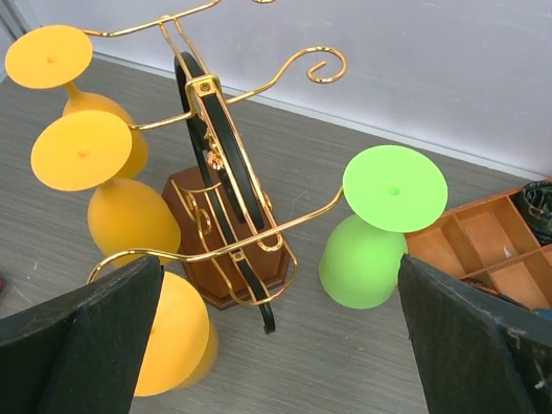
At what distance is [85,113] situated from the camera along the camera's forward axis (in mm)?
329

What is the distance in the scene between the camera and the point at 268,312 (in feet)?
1.448

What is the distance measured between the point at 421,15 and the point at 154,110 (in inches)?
16.70

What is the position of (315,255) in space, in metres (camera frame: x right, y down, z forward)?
(0.054, 0.067, 0.560)

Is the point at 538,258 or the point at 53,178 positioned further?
the point at 538,258

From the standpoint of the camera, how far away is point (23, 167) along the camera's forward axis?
2.040 ft

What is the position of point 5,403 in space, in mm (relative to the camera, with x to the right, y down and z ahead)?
(-45, 33, 68)

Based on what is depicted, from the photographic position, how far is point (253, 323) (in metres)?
0.517

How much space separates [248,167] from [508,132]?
18.93 inches

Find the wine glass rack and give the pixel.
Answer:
[229,159]

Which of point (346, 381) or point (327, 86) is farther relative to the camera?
point (327, 86)

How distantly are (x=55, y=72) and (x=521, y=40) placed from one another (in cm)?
50.3

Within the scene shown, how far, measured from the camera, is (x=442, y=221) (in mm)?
553

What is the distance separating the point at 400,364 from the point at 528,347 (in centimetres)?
47.1

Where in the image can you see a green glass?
(394, 188)

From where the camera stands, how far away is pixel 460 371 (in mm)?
96

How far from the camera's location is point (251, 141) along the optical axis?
25.58 inches

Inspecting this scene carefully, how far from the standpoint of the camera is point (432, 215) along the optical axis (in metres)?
0.284
